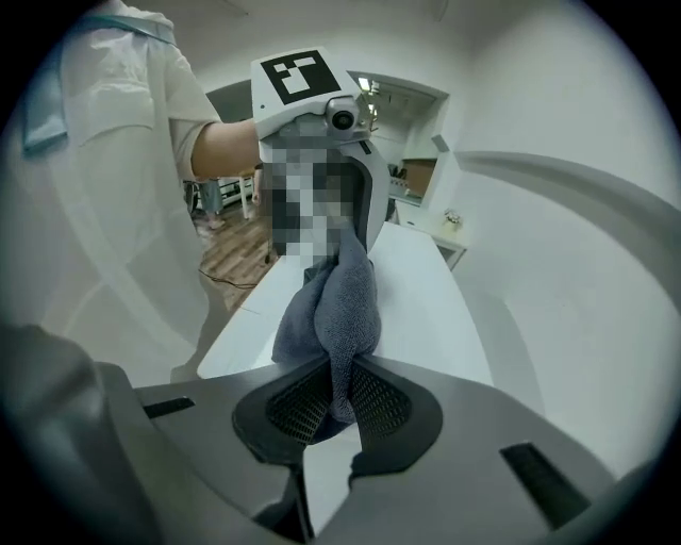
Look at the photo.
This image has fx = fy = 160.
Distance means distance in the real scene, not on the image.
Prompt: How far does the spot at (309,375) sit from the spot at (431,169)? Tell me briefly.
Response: Around 3437 millimetres.

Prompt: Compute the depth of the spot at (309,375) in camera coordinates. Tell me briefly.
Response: 78 millimetres, roughly.

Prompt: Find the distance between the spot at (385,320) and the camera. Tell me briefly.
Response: Looks like 188 millimetres.

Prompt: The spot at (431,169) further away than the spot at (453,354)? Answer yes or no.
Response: yes

